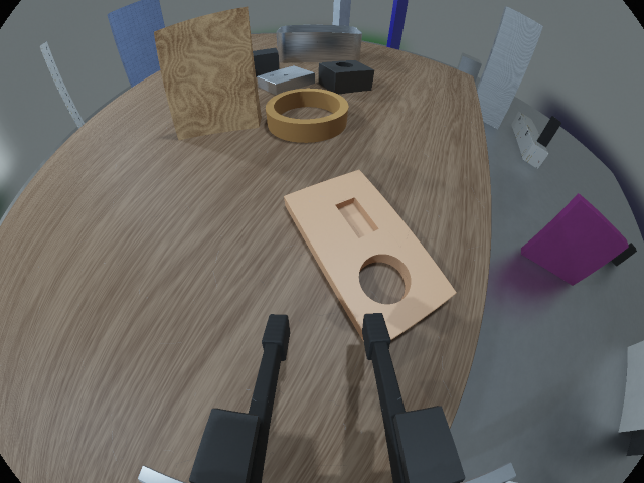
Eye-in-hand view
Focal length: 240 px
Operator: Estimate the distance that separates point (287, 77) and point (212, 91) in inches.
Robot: 5.3 inches
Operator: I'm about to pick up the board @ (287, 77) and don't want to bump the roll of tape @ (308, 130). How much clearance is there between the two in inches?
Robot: 1.8 inches
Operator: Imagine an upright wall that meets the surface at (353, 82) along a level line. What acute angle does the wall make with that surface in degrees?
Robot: 0 deg
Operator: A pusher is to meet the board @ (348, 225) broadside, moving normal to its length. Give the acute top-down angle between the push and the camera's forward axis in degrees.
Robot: 62 deg
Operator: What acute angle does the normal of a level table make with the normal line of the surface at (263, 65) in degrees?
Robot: 90 deg
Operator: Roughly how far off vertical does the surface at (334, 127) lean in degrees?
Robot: 0 deg
